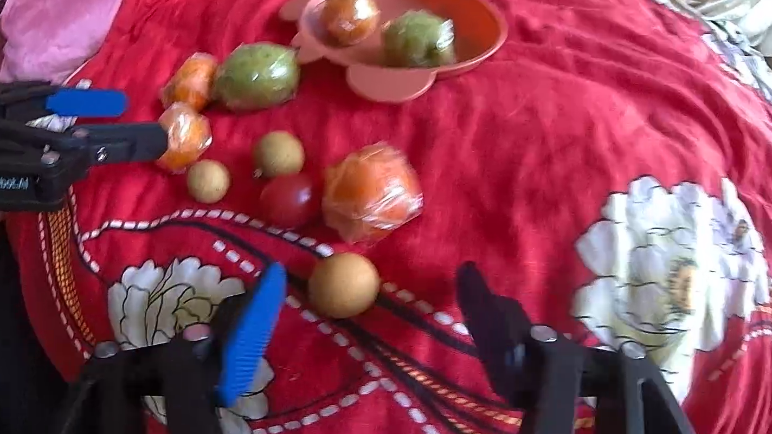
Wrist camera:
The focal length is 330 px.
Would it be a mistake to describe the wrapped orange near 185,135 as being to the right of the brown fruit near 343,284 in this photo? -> Yes.
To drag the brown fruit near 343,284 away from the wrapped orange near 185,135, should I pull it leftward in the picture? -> No.
